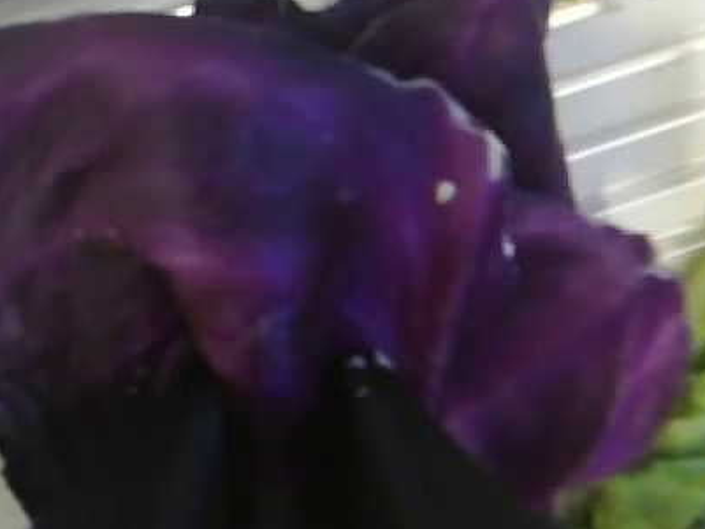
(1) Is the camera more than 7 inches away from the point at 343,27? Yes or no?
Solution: no
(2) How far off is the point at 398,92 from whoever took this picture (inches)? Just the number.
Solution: 4.1
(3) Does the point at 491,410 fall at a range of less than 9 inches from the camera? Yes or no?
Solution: yes
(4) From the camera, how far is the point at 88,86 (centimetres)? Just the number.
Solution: 9.8
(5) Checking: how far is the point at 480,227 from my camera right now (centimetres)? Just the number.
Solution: 10.8
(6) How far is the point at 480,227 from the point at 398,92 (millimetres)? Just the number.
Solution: 20
